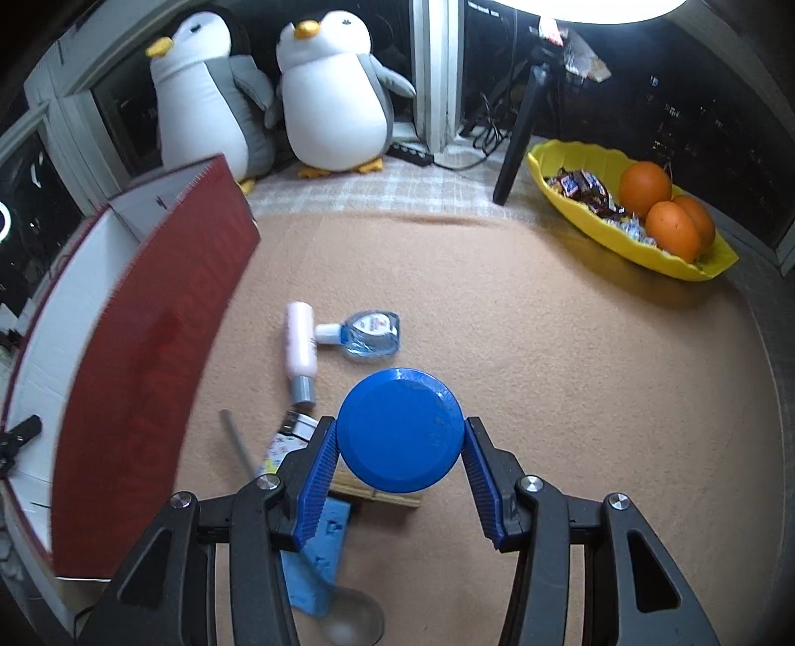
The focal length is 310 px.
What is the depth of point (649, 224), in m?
0.229
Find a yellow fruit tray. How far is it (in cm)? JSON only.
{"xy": [550, 155], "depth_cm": 27.1}
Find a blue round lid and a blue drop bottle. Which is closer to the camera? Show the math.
Blue round lid: pixel (398, 422), depth ≈ 11.0 cm
Blue drop bottle: pixel (368, 335), depth ≈ 19.5 cm
Compare the depths: 11.0 < 19.5
Answer: blue round lid
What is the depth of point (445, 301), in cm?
22.6
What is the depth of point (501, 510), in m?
0.069
